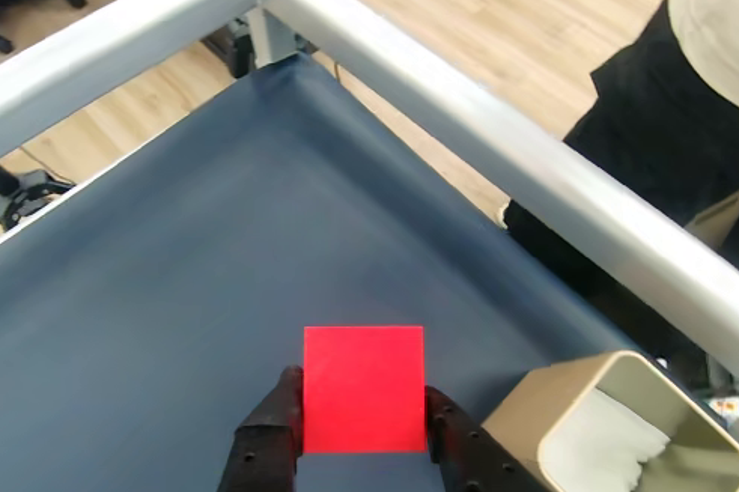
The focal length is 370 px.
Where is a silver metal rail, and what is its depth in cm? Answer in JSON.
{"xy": [479, 116], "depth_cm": 20.9}
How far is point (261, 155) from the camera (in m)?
0.304
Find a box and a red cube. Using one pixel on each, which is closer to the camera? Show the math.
Box: at (622, 462), depth ≈ 20.8 cm
Red cube: at (363, 388), depth ≈ 11.9 cm
Comparison: 11.9 < 20.8
Closer: red cube
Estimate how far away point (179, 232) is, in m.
0.281
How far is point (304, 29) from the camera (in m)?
0.259
